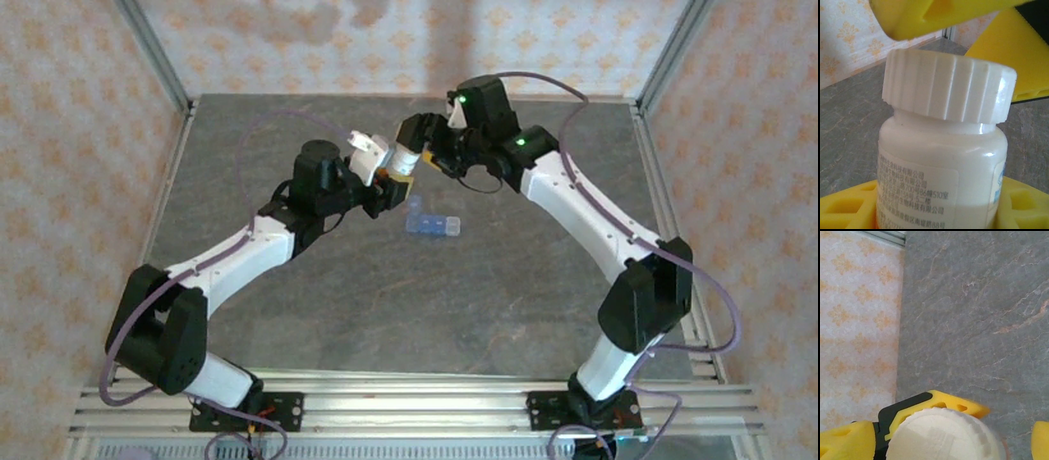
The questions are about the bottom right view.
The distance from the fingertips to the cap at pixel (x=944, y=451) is 0.8cm.
